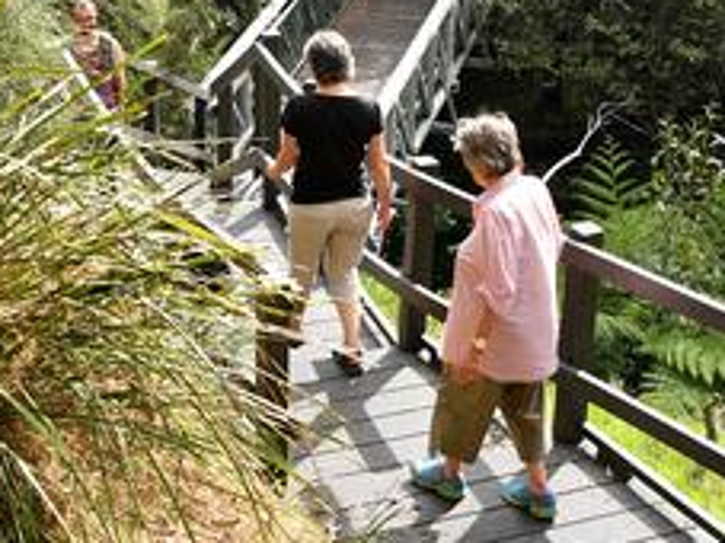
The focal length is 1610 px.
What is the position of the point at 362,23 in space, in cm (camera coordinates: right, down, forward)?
(0, -247, 1623)

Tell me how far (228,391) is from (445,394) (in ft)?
5.29

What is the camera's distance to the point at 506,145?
499cm

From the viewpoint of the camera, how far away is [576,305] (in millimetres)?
5880

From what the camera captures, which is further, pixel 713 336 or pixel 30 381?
pixel 713 336

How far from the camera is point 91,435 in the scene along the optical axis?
3642mm

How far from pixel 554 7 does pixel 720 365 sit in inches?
216

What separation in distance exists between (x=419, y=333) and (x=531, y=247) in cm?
207

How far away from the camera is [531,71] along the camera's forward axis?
17878mm

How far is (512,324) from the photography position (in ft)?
16.5

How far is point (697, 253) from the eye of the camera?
13.5m

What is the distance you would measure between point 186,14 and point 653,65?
473cm

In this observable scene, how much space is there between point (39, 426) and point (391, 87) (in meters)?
7.58

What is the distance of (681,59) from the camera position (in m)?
16.2

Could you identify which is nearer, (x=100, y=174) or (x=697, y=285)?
(x=100, y=174)

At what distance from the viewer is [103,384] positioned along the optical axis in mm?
3681

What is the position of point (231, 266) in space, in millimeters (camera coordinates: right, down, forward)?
(-345, -12, 4268)

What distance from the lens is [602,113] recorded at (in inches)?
629

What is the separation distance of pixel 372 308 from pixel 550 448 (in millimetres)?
1865

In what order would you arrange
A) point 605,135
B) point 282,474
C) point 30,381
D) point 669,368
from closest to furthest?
point 30,381
point 282,474
point 669,368
point 605,135

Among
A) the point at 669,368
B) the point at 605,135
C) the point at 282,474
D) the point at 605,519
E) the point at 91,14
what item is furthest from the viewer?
the point at 605,135

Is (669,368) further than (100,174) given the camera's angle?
Yes

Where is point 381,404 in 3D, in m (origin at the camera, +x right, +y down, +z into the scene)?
(0.08, 0.53, 6.43)
